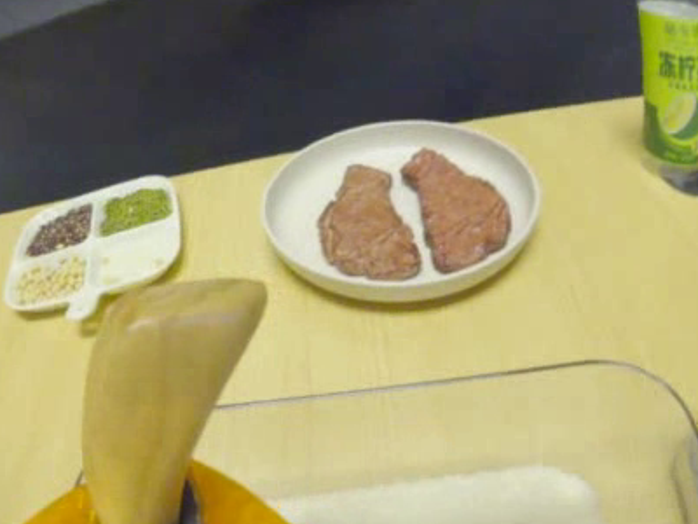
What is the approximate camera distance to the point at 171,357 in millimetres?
90

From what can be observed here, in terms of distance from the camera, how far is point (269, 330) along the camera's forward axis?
0.37 meters

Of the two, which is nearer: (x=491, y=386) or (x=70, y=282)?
(x=491, y=386)

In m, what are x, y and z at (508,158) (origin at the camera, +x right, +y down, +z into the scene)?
(0.135, -0.091, 0.438)

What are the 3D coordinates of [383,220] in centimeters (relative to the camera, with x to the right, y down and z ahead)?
(2.6, -3.4, 41.7)

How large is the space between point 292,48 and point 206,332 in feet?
1.84

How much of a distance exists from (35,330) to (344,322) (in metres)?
0.24

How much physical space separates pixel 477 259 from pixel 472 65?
36.2cm

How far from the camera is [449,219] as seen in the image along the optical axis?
1.347 ft

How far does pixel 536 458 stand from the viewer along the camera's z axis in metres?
0.27

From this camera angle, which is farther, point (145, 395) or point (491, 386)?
point (491, 386)

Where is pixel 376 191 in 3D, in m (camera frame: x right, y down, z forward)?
(0.023, -0.063, 0.447)

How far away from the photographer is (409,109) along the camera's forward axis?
0.65 metres

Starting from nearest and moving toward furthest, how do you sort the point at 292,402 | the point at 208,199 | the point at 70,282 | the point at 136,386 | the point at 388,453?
the point at 136,386
the point at 388,453
the point at 292,402
the point at 70,282
the point at 208,199

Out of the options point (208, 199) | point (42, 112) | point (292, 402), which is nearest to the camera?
point (292, 402)

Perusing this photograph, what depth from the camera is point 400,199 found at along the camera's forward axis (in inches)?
17.58

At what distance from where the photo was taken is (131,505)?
0.10m

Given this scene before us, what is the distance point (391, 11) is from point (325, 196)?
0.925 ft

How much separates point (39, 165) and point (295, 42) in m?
0.35

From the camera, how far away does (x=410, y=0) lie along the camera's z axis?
56.2 cm

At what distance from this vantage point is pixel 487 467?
0.27 m

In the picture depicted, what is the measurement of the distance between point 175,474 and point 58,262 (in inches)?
15.94

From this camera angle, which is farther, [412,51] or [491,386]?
[412,51]
